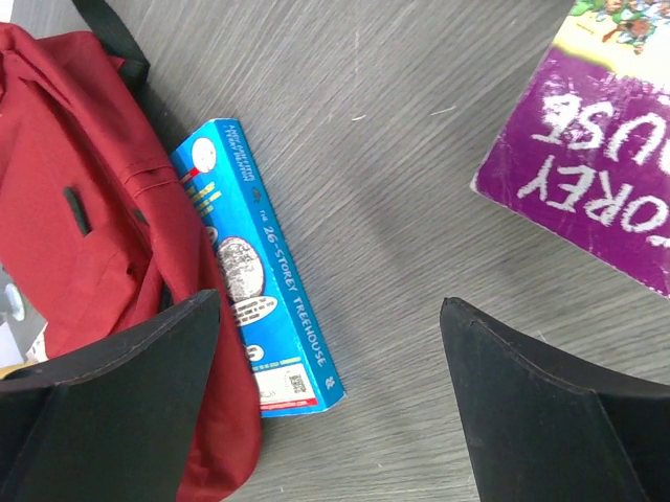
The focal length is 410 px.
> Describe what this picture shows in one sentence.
A gripper's two dark fingers are above a grey wood-look surface holding a red fabric item with black trim, a thick blue book partly covered by it, and a purple book with white lettering at the right edge.
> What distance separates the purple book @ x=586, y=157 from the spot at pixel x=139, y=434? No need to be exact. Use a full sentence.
The spot at pixel x=139, y=434 lies at a distance from the purple book @ x=586, y=157 of about 153 millimetres.
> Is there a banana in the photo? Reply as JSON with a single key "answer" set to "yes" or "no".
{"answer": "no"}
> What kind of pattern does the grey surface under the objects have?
wood grain
